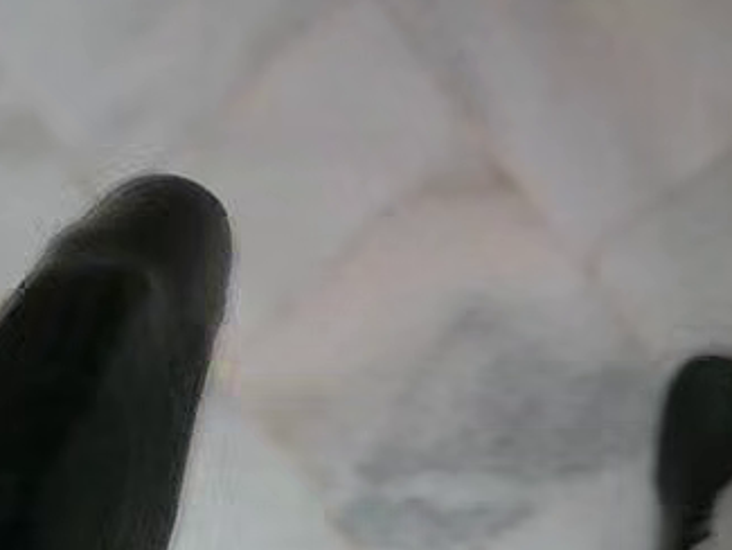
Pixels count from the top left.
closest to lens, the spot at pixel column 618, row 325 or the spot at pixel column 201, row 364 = The spot at pixel column 201, row 364.
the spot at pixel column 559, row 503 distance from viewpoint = 63.2 centimetres.
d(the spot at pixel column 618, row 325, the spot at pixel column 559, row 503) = 12.7 centimetres.
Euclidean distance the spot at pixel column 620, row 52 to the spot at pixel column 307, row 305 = 28.6 centimetres.
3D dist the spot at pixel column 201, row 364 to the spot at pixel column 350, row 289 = 55.9 centimetres.
